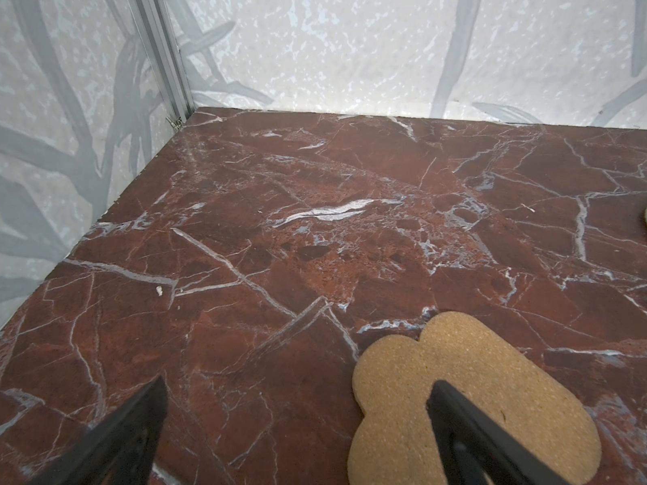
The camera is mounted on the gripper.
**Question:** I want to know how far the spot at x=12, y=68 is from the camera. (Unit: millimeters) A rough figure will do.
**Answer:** 210

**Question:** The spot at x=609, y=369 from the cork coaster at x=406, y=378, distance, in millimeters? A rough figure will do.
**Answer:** 123

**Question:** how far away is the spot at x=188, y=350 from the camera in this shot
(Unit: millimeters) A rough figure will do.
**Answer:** 170

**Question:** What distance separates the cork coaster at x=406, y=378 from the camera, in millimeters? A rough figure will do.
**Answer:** 161

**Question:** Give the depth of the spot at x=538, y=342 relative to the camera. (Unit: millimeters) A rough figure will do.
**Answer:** 187

